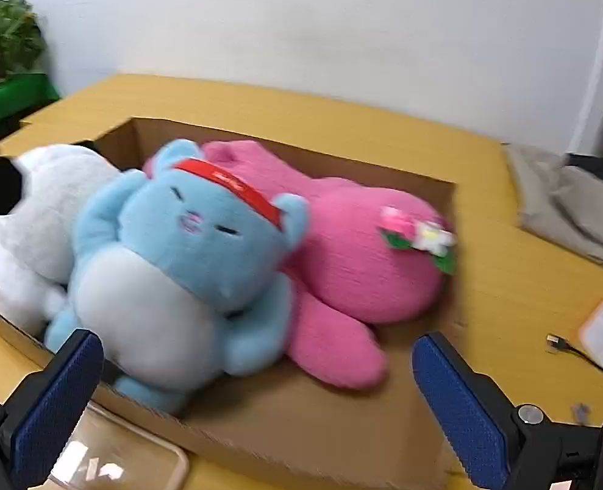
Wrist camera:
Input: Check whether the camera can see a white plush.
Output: yes
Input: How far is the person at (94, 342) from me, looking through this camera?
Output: I don't see the person anywhere in the frame.
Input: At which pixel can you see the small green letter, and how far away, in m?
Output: This photo doesn't show any small green letter.
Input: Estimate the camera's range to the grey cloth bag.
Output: approx. 0.509 m
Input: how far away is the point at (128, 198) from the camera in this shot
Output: approx. 0.253 m
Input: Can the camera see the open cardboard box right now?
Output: yes
